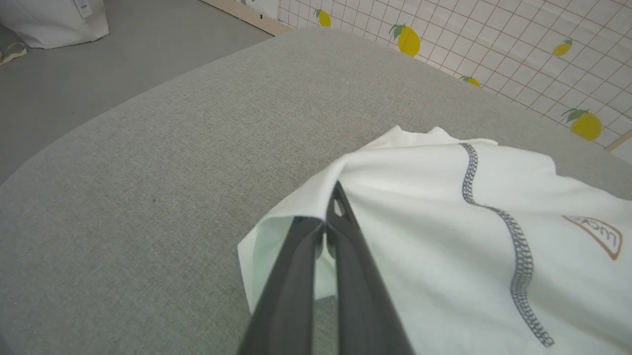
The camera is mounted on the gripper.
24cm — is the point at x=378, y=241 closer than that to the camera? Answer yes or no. Yes
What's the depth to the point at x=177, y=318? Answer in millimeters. 132mm, roughly.
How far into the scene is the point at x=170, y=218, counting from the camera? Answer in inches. Around 6.4in.
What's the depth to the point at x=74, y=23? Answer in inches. It's 31.5in away.
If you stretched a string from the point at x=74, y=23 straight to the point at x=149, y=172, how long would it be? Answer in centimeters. My estimate is 108.3cm.
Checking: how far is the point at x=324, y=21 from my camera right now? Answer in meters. Its depth is about 0.922m.
